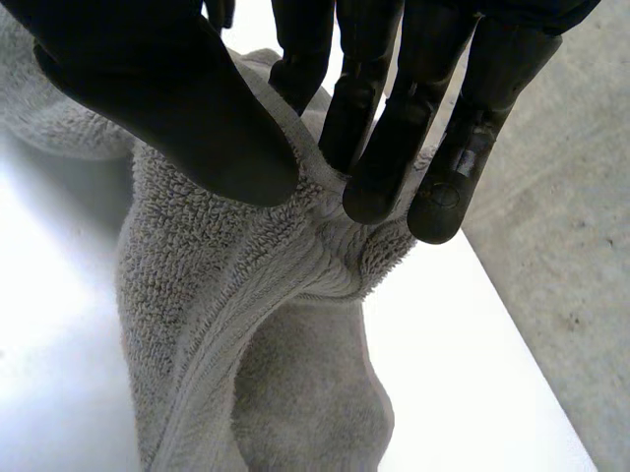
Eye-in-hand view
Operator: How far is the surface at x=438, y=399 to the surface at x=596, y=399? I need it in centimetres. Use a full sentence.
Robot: The direct distance between the surface at x=438, y=399 and the surface at x=596, y=399 works out to 29.5 centimetres.
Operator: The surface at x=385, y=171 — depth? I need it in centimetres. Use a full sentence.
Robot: The z-distance from the camera to the surface at x=385, y=171 is 12.4 centimetres.
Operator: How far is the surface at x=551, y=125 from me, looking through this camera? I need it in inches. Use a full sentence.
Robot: The camera sees the surface at x=551, y=125 at a depth of 23.0 inches.
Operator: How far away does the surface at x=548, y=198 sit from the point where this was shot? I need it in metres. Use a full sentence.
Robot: In this image, the depth of the surface at x=548, y=198 is roughly 0.579 metres.
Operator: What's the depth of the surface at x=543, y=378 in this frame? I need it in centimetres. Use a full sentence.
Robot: Along the camera's viewing axis, the surface at x=543, y=378 is 55.5 centimetres out.
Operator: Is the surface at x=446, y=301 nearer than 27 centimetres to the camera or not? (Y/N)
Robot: N
